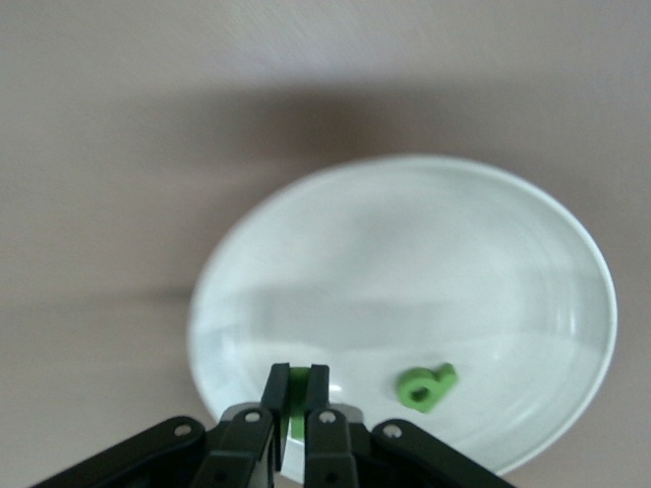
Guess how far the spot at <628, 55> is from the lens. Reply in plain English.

I'd estimate 6.1 inches.

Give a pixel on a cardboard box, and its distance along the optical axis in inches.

I can't spot any cardboard box.

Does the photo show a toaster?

No

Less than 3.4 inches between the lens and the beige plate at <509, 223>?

No

